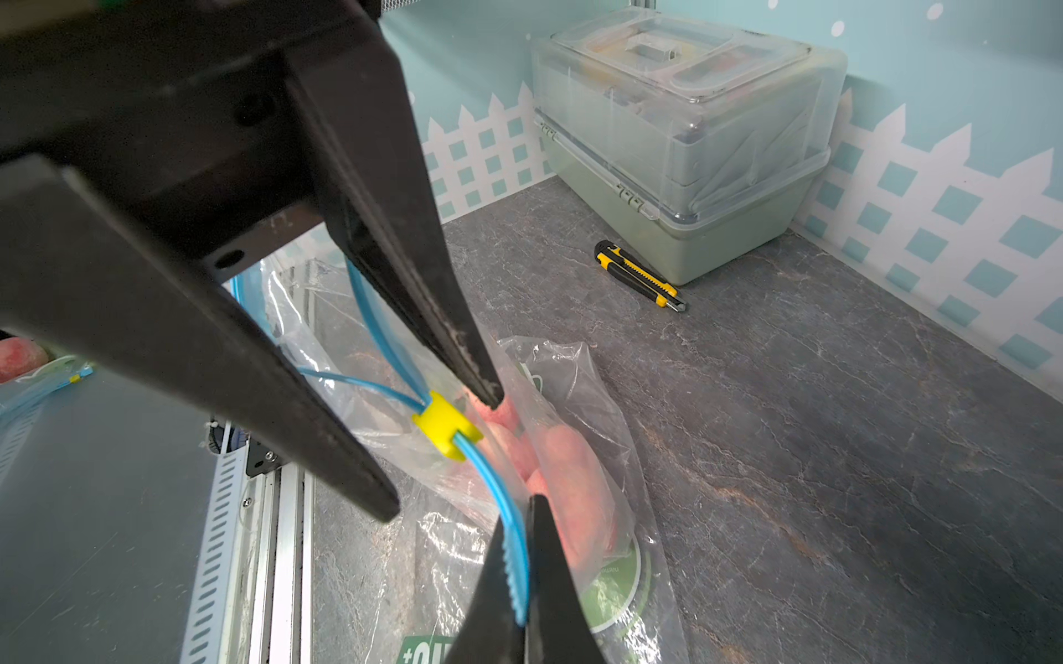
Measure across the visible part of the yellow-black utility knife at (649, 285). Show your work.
Real size ~ 15.6 cm
Edge pixels: (595, 247), (685, 310)
Size in pixels = sqrt((685 - 595)**2 + (310 - 247)**2) = 110 px
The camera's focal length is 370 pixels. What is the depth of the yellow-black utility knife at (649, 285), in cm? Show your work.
Depth = focal length * real size / size in pixels = 370 * 15.6 / 110 = 52.5 cm
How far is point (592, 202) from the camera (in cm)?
61.4
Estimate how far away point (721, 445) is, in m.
0.392
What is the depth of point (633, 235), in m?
0.512
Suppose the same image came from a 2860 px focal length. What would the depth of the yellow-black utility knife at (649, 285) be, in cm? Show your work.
Depth = focal length * real size / size in pixels = 2860 * 15.6 / 110 = 405.6 cm
